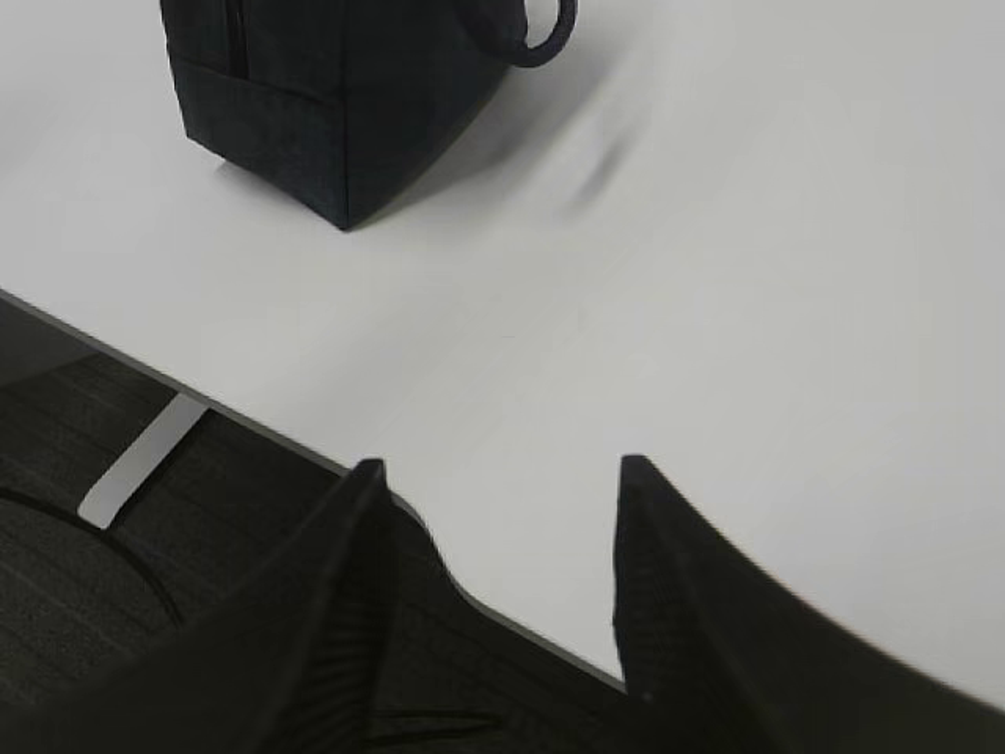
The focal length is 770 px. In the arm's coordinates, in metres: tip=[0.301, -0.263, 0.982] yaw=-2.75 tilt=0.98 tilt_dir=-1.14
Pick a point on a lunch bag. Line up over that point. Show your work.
Lunch bag: at (338, 87)
Spot straight below the gripper: (517, 700)
Gap right in the picture ≈ -0.080 m
Gap up in the picture ≈ 0.268 m
Picture right, in the arm's axes = (cos(yaw), sin(yaw)) = (cos(-2.75), sin(-2.75)) = (-0.924, -0.382)
Picture up, in the arm's axes = (-sin(yaw), cos(yaw)) = (0.382, -0.924)
Move = gap right × picture right + gap up × picture up = -0.080 × (-0.924, -0.382) + 0.268 × (0.382, -0.924) = (0.176, -0.217) m
Target = tip + move = (0.301, -0.263) + (0.176, -0.217) = (0.477, -0.480) m
Distance to move = √(0.176² + (-0.217)²) = 0.279 m
Already lined up (within 0.02 m)? 0.279 ≥ 0.02, so no
